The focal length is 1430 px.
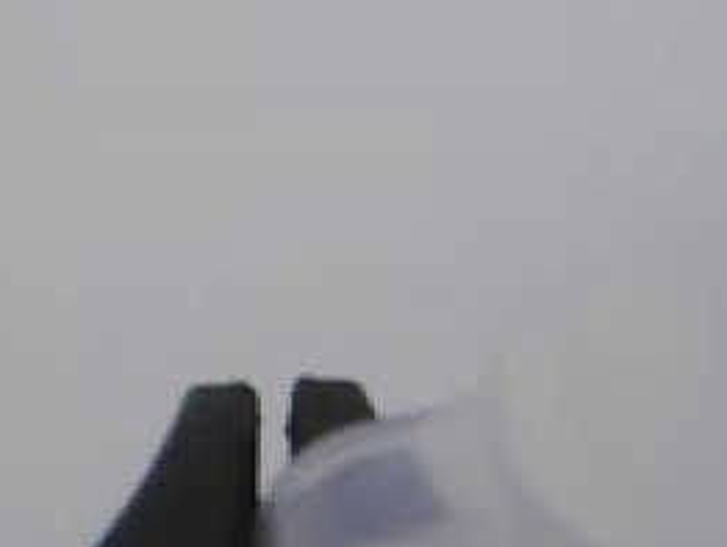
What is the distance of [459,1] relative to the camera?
361mm

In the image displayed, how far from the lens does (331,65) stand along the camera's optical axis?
36.5 cm

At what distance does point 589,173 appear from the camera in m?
0.367

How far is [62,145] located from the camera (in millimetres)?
367

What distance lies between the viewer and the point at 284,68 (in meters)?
0.365

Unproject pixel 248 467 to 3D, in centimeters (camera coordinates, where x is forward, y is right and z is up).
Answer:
(10.5, -0.8, -1.4)

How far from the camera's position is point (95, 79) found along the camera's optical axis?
36.7cm

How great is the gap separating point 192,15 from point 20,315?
9.0cm

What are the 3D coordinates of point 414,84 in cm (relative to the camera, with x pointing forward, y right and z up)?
(36.5, 1.3, 4.8)

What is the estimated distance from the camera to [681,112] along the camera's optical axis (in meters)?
0.367

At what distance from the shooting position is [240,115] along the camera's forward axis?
36.6 centimetres

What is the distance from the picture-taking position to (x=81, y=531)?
1.218ft

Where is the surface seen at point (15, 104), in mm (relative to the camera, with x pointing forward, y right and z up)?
(367, -91, 44)
